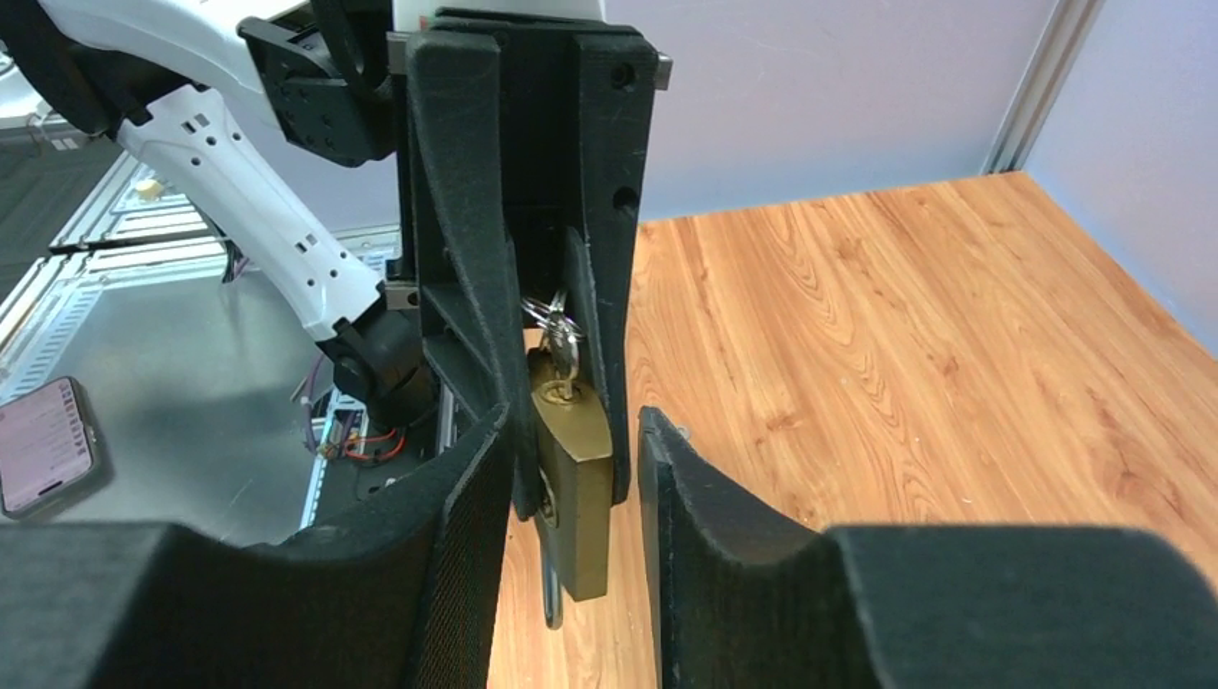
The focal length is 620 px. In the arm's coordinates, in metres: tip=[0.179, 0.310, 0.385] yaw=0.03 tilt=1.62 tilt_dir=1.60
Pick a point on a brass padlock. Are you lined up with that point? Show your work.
Brass padlock: at (572, 419)
Going straight down, the gripper lands at: (579, 427)
Error right in the image ≈ -0.002 m
Error up in the image ≈ 0.003 m
Image right, in the arm's axes = (cos(yaw), sin(yaw)) = (cos(0.03), sin(0.03)) = (1.000, 0.030)
Image up, in the arm's axes = (-sin(yaw), cos(yaw)) = (-0.030, 1.000)
Move = error right × image right + error up × image up = -0.002 × (1.000, 0.030) + 0.003 × (-0.030, 1.000) = (-0.002, 0.003) m
Goal = tip + move = (0.179, 0.310) + (-0.002, 0.003) = (0.177, 0.313) m
Distance to move = √((-0.002)² + 0.003²) = 0.004 m
Lined up (within 0.02 m)? 0.004 < 0.02, so yes
